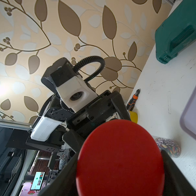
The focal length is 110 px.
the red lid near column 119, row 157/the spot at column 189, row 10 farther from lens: spot at column 189, row 10
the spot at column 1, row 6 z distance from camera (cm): 59.8
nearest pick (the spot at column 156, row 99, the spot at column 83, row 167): spot at column 83, row 167
